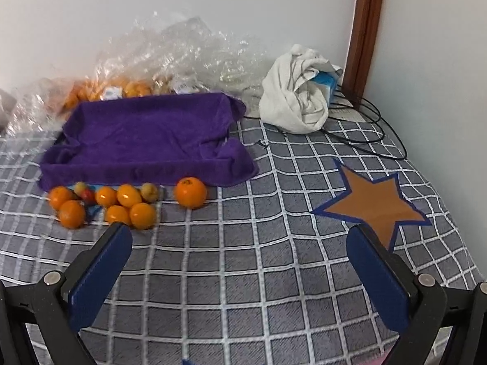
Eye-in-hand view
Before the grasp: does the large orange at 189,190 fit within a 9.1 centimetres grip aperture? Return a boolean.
True
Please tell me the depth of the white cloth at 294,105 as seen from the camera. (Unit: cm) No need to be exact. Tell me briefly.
The camera is 44 centimetres from the white cloth at 294,105.
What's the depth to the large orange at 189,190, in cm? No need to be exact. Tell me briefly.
Estimated at 32 centimetres.
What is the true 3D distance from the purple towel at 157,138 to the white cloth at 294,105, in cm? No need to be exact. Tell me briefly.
I get 25 centimetres.
